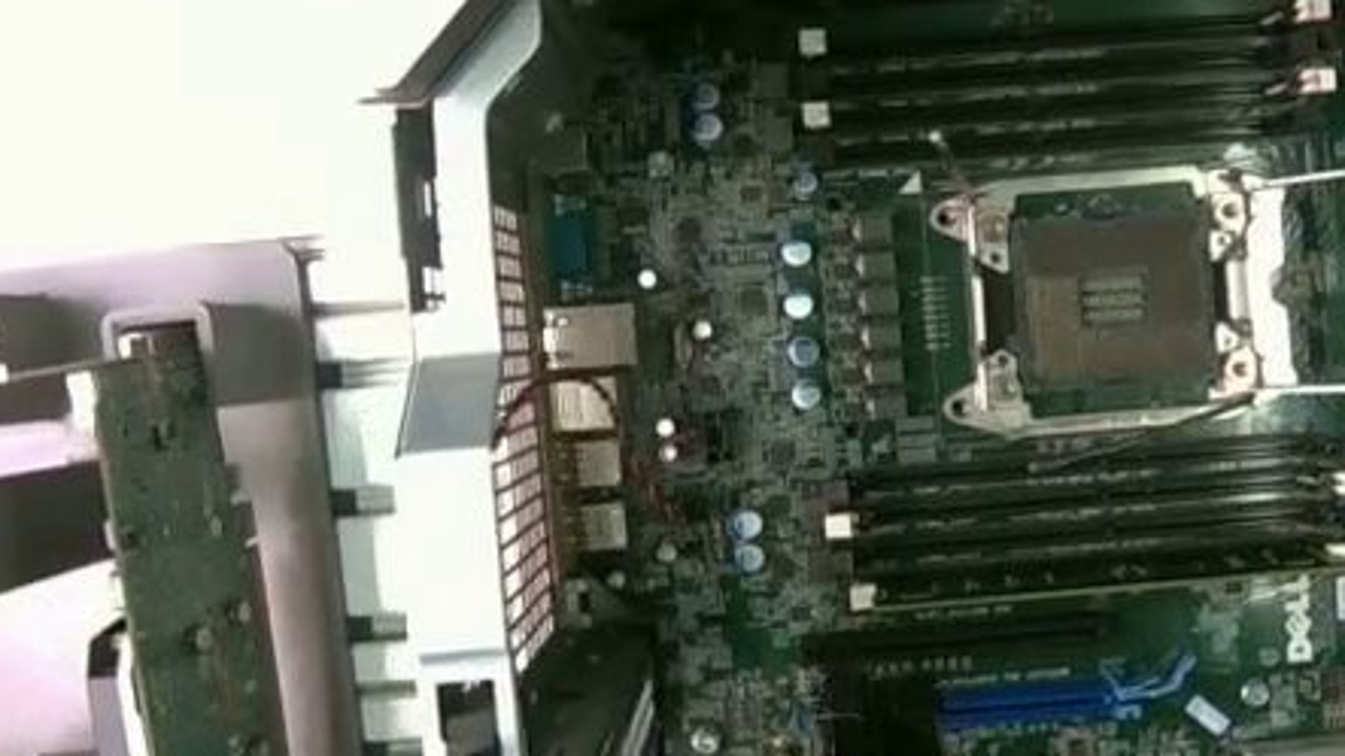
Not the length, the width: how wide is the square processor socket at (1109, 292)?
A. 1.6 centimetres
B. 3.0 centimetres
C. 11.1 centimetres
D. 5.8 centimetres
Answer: D.
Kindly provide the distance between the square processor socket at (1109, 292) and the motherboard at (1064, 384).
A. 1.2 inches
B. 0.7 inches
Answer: A.
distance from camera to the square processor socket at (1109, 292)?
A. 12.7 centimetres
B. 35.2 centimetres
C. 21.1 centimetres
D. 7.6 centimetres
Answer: B.
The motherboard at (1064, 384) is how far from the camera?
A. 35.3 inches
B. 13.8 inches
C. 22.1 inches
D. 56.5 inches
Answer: B.
